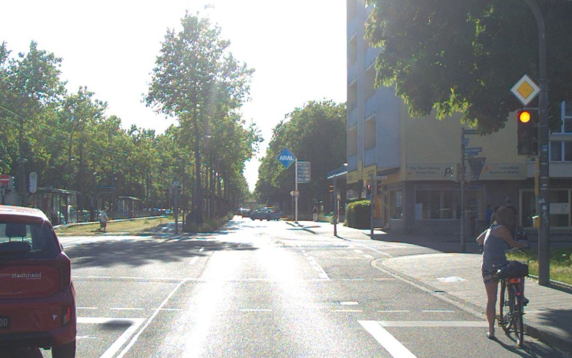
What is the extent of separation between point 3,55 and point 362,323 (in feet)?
152

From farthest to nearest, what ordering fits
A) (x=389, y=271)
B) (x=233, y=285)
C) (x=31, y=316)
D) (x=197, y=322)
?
(x=389, y=271)
(x=233, y=285)
(x=197, y=322)
(x=31, y=316)

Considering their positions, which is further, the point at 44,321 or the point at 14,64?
the point at 14,64

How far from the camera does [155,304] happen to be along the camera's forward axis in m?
12.2

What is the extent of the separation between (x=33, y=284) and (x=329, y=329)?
4.30m

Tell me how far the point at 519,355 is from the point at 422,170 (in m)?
37.3

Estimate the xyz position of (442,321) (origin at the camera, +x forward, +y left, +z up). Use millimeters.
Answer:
(10667, -2181, -1892)

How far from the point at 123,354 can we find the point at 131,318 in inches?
107

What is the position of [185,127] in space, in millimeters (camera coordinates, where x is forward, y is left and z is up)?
(66640, 8701, 4266)

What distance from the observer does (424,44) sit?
56.0 ft

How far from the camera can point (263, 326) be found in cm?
1002

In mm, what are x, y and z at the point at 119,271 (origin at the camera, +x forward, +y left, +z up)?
(18304, 4003, -2108)

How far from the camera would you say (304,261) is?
72.9 ft

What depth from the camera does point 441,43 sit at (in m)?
16.6

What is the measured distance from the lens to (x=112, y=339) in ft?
29.5

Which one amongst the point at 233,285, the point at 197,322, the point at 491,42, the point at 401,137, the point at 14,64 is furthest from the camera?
the point at 14,64

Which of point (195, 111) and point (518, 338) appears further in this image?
point (195, 111)

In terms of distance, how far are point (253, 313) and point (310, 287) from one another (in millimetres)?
4110

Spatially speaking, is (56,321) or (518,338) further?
(518,338)

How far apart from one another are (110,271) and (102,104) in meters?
62.8

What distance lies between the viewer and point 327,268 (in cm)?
1997

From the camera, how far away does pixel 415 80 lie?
738 inches

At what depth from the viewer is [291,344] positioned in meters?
8.84
